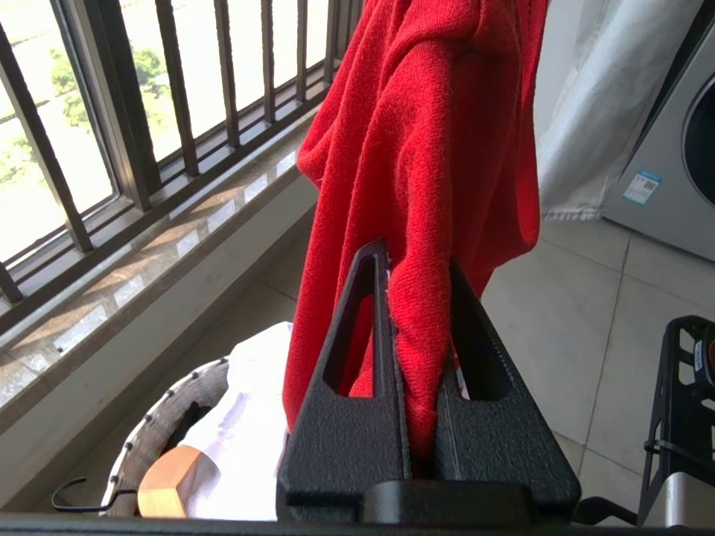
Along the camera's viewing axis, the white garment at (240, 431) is 24 inches out.
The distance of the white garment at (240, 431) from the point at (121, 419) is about 19 inches.
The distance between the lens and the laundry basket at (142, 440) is 24 inches.
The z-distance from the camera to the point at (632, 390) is 44 inches.
